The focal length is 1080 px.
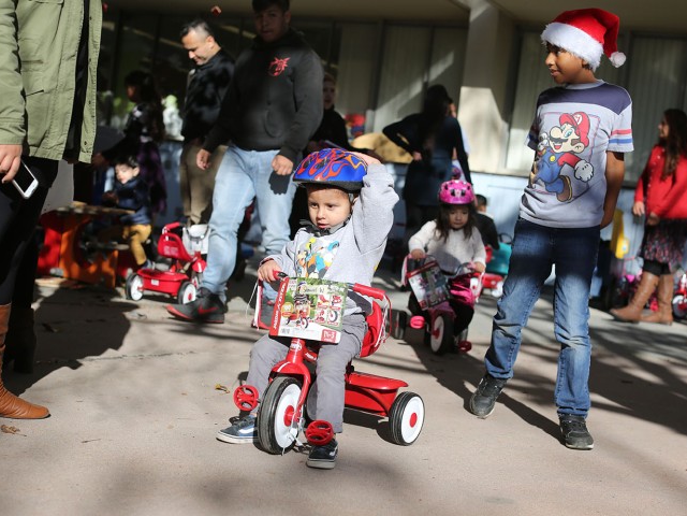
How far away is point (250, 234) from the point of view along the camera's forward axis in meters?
16.6

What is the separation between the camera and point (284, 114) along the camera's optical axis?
7.52 metres

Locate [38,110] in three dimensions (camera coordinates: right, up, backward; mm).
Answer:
(-1168, 565, -4122)

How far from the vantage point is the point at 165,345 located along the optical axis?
659cm

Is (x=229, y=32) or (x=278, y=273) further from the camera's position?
(x=229, y=32)

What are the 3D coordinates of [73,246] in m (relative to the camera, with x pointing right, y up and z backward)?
(-2.32, 0.10, -9.24)

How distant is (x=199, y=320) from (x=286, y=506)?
403cm

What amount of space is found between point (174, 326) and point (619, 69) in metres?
10.9

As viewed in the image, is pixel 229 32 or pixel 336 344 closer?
pixel 336 344

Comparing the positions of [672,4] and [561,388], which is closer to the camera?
[561,388]

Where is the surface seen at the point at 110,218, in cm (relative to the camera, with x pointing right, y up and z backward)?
(-215, 36, -991)

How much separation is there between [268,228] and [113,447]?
11.2 feet

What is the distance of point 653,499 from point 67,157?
2765 millimetres

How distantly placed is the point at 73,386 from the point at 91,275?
4.05 meters

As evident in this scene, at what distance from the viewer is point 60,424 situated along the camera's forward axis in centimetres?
450

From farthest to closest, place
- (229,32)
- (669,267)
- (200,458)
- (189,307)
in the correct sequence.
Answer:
(229,32) → (669,267) → (189,307) → (200,458)

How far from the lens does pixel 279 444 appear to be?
433cm

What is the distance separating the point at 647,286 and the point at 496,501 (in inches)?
289

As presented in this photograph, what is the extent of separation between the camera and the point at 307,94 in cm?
744

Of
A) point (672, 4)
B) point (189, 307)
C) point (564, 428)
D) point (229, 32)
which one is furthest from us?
point (229, 32)

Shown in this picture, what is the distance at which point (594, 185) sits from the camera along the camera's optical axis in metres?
5.17

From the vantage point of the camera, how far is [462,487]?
13.8ft

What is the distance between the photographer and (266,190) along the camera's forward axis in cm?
750
